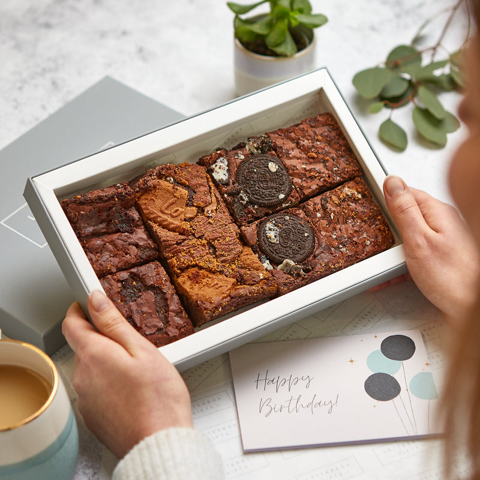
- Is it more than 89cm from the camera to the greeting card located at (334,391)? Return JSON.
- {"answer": false}
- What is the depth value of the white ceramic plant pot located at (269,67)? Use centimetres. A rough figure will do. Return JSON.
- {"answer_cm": 79}
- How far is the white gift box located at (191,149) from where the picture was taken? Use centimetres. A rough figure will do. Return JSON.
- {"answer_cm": 69}
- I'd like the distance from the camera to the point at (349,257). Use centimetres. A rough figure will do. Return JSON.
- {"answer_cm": 66}
